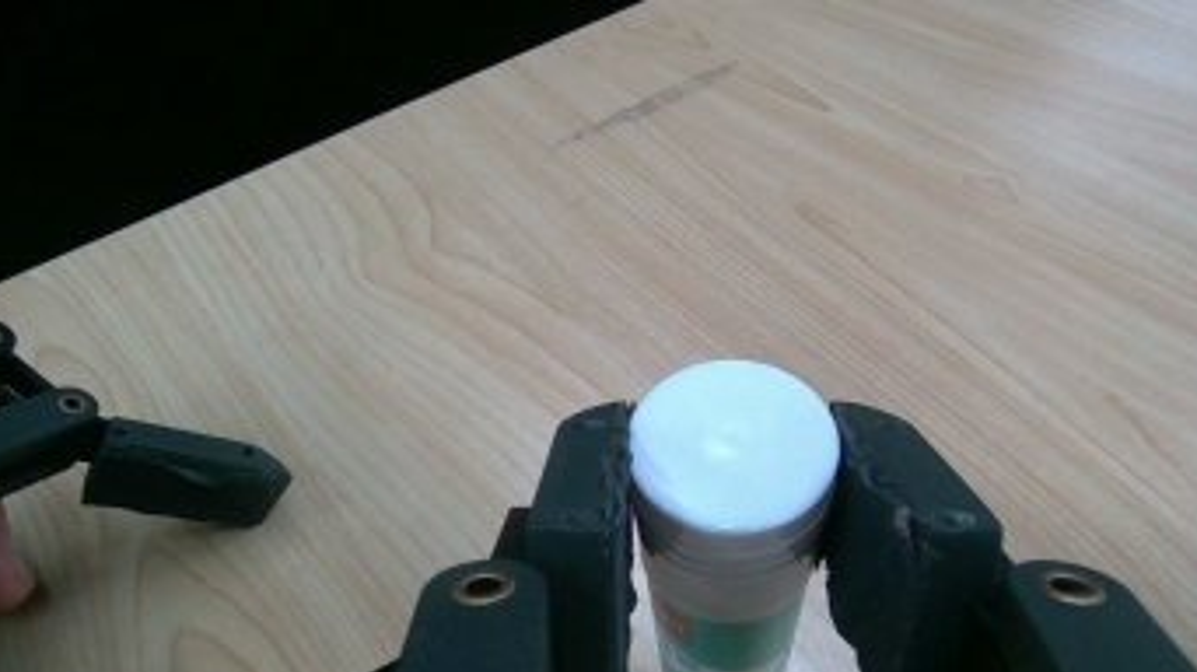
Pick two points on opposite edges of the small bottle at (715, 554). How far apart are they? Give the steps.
Actual size ≈ 1.8 cm
Edge pixels: (645, 554), (813, 554)
Apparent size = 813 − 645 = 168 px
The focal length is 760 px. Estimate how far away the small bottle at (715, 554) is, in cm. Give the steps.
Depth = focal length × actual size / apparent size = 760 × 1.8 / 168 = 8.1 cm
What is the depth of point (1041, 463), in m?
0.198
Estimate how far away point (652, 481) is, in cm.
7.7
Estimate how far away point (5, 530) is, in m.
0.170
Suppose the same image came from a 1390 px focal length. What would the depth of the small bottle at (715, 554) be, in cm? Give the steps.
Depth = focal length × actual size / apparent size = 1390 × 1.8 / 168 = 14.9 cm
